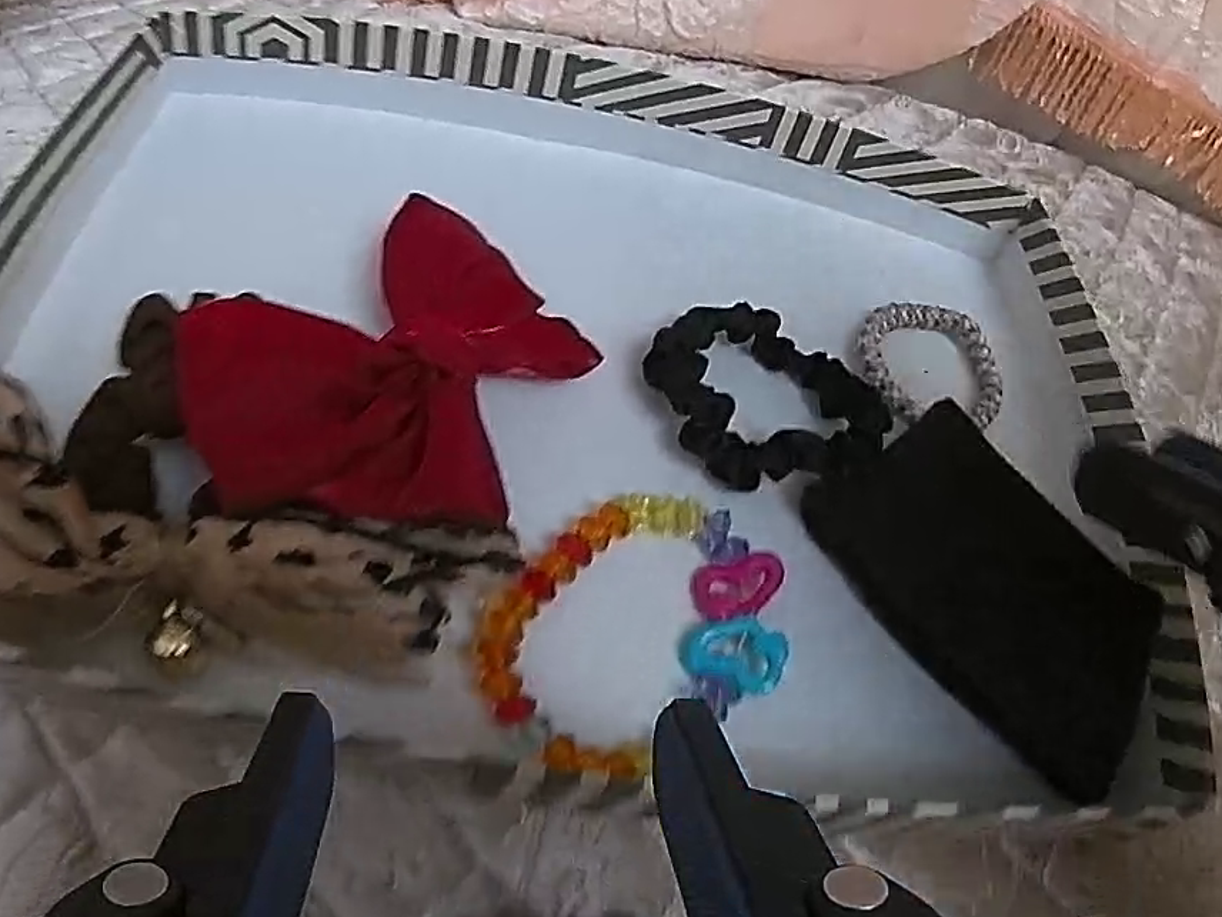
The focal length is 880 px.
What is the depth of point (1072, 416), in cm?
24.2
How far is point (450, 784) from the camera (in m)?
0.176
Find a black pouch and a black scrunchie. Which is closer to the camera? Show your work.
Black pouch: at (995, 593), depth ≈ 18.6 cm
Black scrunchie: at (678, 349), depth ≈ 22.9 cm
Depths: 18.6 < 22.9
Answer: black pouch
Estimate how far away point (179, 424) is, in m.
0.193
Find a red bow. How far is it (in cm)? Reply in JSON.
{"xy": [297, 407], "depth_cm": 18.2}
